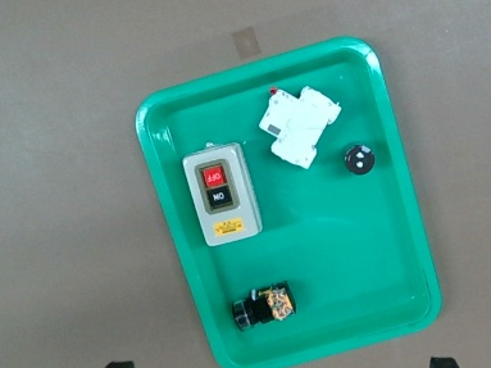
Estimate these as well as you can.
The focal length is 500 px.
Which direction must the green tray @ <342, 236> be moved, horizontally, to be centred in the photograph? left
Is the green tray @ <342, 236> under 20 centimetres wide? Write 1 for yes and 0 for no. 0
Judging by the image, which way, down or up, should the black capacitor @ <359, 159> go to reach the green tray @ <342, 236>? down
Right or left: which way would the black capacitor @ <359, 159> need to move to be horizontally centred in the frame? left
